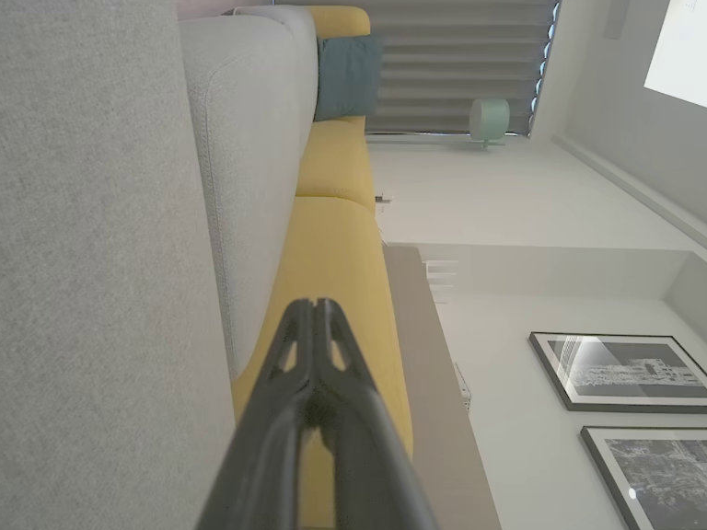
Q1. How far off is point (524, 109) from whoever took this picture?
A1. 379 centimeters

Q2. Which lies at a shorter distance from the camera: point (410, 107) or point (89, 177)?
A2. point (89, 177)

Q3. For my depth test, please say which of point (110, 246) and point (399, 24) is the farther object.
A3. point (399, 24)

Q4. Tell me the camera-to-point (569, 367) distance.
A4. 183 centimeters

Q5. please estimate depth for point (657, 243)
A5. 228 centimeters

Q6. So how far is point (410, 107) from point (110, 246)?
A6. 375 centimeters

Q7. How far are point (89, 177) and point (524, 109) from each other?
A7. 406 centimeters

